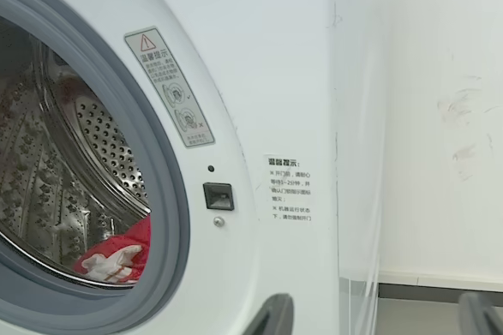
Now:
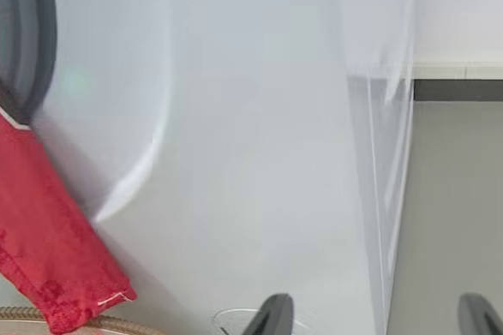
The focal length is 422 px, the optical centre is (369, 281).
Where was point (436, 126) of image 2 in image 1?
[394, 320]
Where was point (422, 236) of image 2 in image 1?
out of view
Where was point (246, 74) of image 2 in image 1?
hidden
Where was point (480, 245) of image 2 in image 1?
out of view
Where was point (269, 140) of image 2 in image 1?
out of view
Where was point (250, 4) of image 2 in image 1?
[292, 300]
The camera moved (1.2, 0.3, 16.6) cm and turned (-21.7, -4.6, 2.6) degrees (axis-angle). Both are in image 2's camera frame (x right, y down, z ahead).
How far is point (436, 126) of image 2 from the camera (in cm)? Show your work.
In image 1: (394, 320)
Lens distortion: small
Without the rotation = (394, 320) rotated by (21.7, 4.6, -2.6) degrees = (428, 154)
Parallax in y = 154 - 126 = 28 px
Pixels from centre = 154 - 281 = -127 px
Depth = (focal length · move down - pixels from centre · move ahead) / parallax = (422 · 0.3 - (-127) · 16.6) / 28 = (126.6 - (-2108.2)) / 28 = 2234.8 / 28 = 79.8 cm
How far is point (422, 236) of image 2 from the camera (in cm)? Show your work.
In image 1: out of view, so can't triangulate
Estimated depth ≈ 62.9 cm
